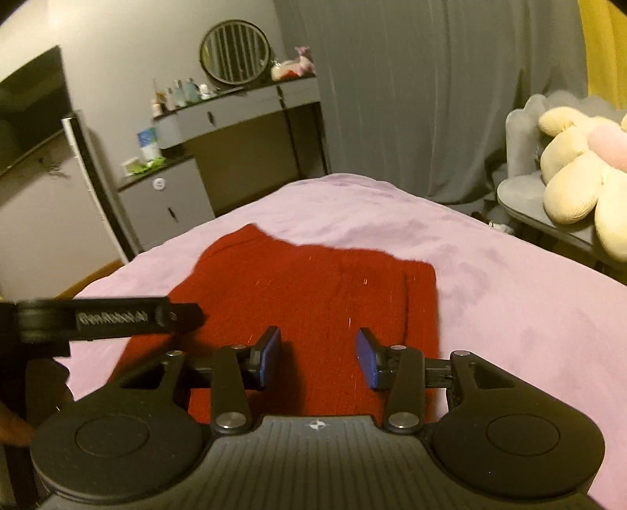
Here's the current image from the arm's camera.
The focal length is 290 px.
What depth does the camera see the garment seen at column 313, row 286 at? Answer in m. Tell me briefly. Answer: It's about 0.220 metres away.
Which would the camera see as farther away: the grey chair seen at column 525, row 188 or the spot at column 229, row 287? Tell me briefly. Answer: The grey chair seen at column 525, row 188 is further away.
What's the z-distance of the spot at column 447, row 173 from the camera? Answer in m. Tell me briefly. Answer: Close to 1.049 metres.
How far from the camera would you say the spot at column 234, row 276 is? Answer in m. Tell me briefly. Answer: 0.247 metres from the camera.
